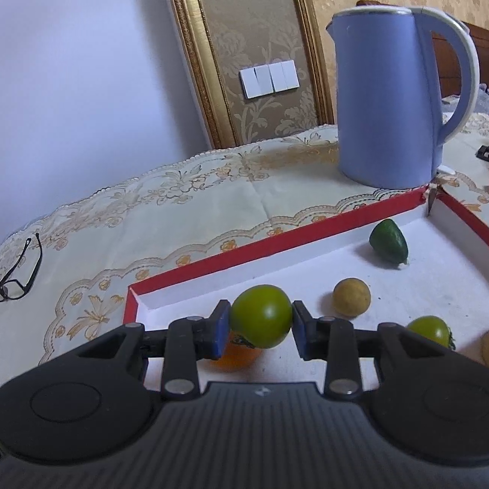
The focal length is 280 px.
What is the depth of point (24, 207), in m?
0.70
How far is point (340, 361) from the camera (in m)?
0.07
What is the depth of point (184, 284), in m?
0.25
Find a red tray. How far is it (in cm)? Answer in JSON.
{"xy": [270, 241], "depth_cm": 24.7}
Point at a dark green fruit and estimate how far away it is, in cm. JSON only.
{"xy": [389, 245], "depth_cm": 22.3}
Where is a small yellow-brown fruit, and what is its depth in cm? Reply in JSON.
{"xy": [351, 296], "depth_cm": 19.3}
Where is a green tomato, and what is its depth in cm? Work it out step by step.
Location: (261, 315)
Opposite edges: (260, 284), (260, 349)
Size in the image = 349 - 284 = 65 px
True size ≈ 3.3 cm
Depth = focal length · true size / size in the image = 280 · 3.3 / 65 = 14.2 cm
